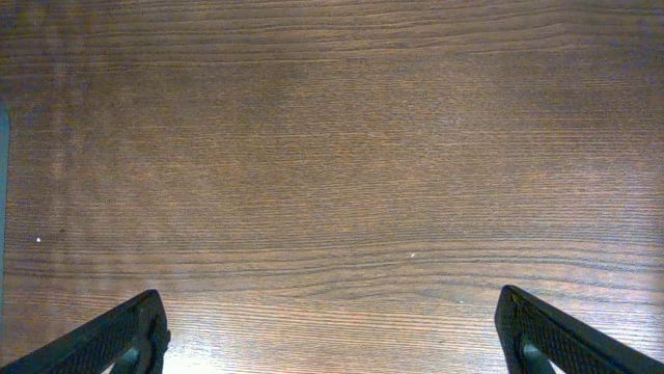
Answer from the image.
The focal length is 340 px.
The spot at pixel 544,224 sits 22.3 cm from the camera.
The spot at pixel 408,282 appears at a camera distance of 23.5 cm.
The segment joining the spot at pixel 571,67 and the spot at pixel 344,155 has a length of 16.2 cm.
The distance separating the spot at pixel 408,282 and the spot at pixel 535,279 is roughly 8.4 cm.
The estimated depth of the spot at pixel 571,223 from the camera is 22.1 cm.
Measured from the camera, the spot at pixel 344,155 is 24.1 cm away.
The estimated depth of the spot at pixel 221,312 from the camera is 25.2 cm.
